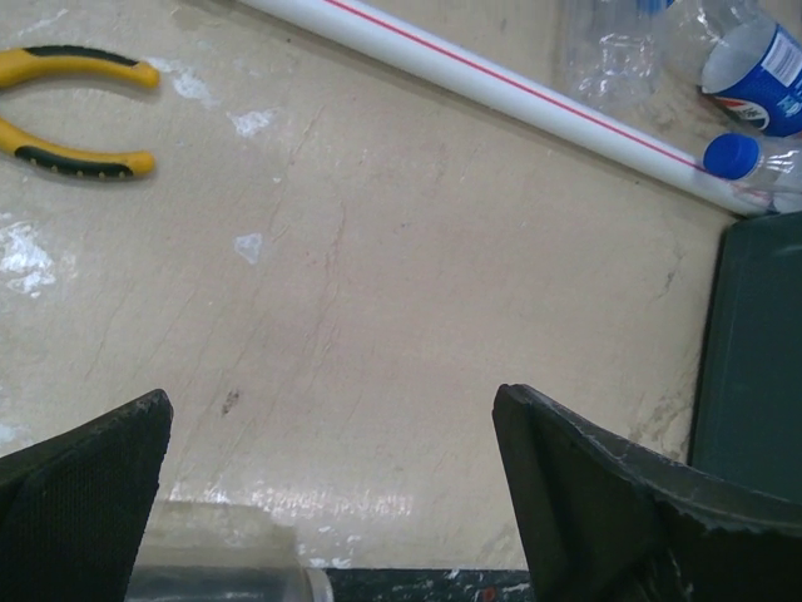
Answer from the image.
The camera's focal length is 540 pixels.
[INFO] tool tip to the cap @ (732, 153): 36.9 cm
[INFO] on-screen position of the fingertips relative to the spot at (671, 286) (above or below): below
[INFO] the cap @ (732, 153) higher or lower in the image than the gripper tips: higher
